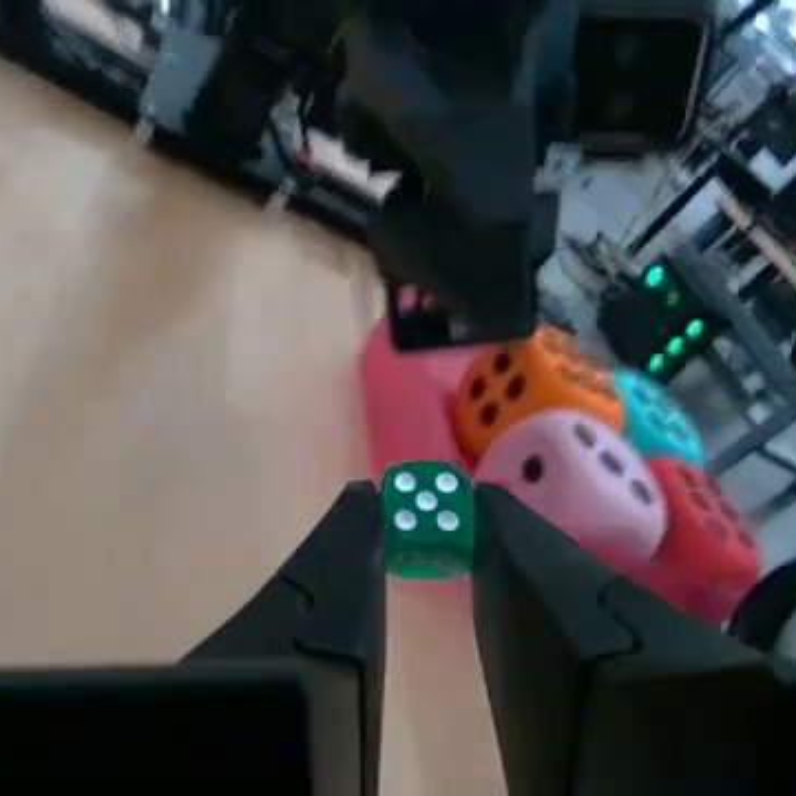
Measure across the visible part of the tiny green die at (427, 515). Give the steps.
True span ≈ 1.6 cm
Edge pixels: (427, 463), (427, 578)
Apparent span = 578 − 463 = 115 px
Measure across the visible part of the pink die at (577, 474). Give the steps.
True span ≈ 9.7 cm
Edge pixels: (509, 431), (664, 529)
Apparent span = √((664 − 509)² + (529 − 431)²) = 183 px
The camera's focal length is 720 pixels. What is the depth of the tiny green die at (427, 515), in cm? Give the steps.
Depth = focal length × true span / apparent span = 720 × 1.6 / 115 = 10.0 cm
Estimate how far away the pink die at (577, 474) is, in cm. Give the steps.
Depth = focal length × true span / apparent span = 720 × 9.7 / 183 = 38.2 cm
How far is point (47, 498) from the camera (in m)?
0.28
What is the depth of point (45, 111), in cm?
45.6
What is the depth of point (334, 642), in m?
0.06
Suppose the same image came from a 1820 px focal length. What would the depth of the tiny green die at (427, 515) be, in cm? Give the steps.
Depth = focal length × true span / apparent span = 1820 × 1.6 / 115 = 25.3 cm
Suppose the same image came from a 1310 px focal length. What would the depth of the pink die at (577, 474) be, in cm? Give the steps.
Depth = focal length × true span / apparent span = 1310 × 9.7 / 183 = 69.4 cm
